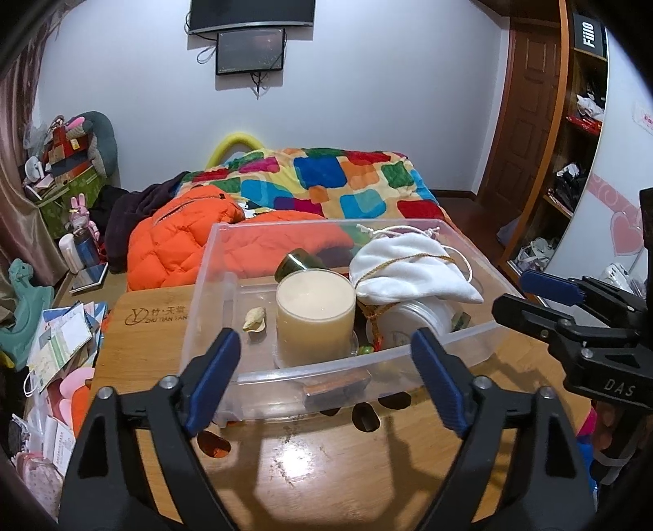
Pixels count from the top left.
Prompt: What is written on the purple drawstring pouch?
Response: The pouch is white, and no writing is visible on it.

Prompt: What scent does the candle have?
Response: I can't tell its scent from a photo.

Prompt: Can you tell if the white drawstring pouch located at (x=408, y=269) is more than 0.3 meters away from the camera?
Response: Nope

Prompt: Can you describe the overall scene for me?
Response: This is a cluttered bedroom seen past black and blue gripper jaws. A see-through plastic bin holding a candle, a white drawstring pouch and other small things sits on a wooden table. Behind it are a bed with a colorful patchwork cover, a puffy orange jacket, and a wooden door and shelves on the right.

Prompt: How far back from the lens is the small shell located at (x=255, y=324)? Answer in a sentence.
Response: The depth is 0.211 meters.

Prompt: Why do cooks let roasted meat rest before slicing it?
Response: Resting helps the meat hold on to its juices when it is cut.

